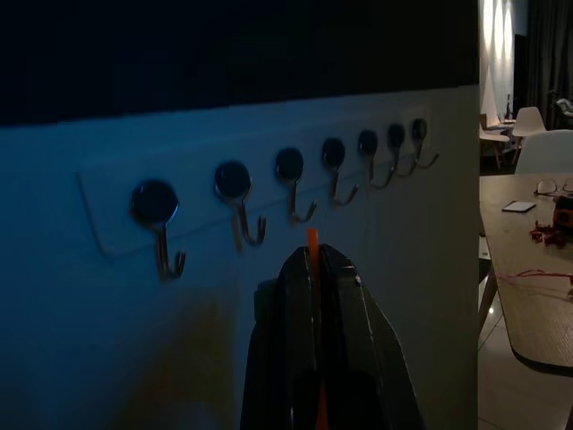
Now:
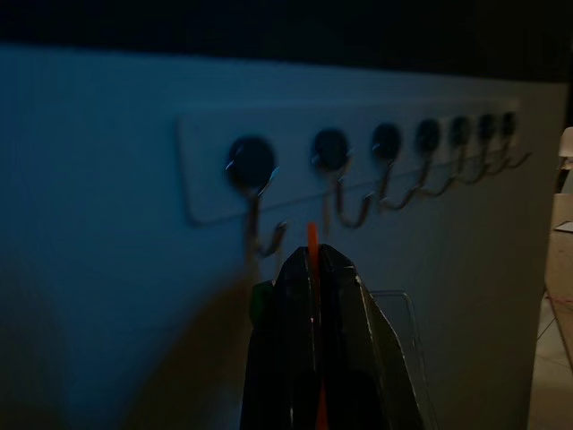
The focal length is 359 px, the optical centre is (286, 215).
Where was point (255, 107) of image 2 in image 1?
[153, 154]
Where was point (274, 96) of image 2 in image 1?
[171, 141]
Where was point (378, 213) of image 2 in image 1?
[290, 226]
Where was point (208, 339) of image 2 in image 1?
[131, 354]
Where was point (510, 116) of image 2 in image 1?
[421, 121]
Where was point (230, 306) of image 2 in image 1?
[150, 324]
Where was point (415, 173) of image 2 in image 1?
[325, 186]
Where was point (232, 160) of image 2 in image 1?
[135, 202]
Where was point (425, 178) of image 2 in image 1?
[336, 189]
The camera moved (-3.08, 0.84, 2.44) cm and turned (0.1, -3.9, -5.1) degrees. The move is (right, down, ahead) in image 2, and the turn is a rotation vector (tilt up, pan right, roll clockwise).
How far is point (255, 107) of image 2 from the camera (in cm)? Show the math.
Match in image 1: (153, 154)
Lens distortion: small
Corrected for the turn = (153, 154) rotated by (-0.1, 3.9, 5.1) degrees = (186, 146)
Shift in x = 186 − 255 = -69 px
Pixels from centre = 186 − 286 = -100 px
Depth = (focal length × move right − pixels from centre × move ahead) ÷ shift = (359 × (-3.08) − (-100) × 2.44) ÷ (-69) = (-1105.72 − (-244)) ÷ (-69) = -861.72 ÷ (-69) = 12.5 cm
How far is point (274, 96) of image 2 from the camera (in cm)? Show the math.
Match in image 1: (171, 141)
Lens distortion: small
Corrected for the turn = (171, 141) rotated by (-0.1, 3.9, 5.1) degrees = (204, 134)
Shift in x = 204 − 274 = -70 px
Pixels from centre = 204 − 286 = -82 px
Depth = (focal length × move right − pixels from centre × move ahead) ÷ shift = (359 × (-3.08) − (-82) × 2.44) ÷ (-70) = (-1105.72 − (-200.08)) ÷ (-70) = -905.64 ÷ (-70) = 12.9 cm
